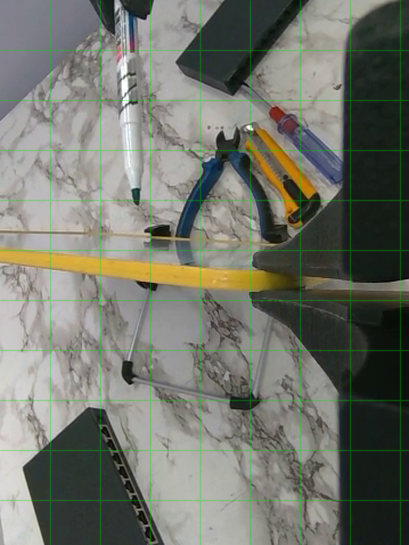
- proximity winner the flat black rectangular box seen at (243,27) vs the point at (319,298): The point at (319,298).
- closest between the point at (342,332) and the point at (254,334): The point at (342,332).
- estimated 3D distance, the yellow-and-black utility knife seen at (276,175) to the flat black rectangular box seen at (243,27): 9 inches.
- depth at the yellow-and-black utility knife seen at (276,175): 17 inches.
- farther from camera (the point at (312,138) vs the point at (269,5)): The point at (269,5).
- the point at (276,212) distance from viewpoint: 18 inches.
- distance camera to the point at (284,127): 18 inches.
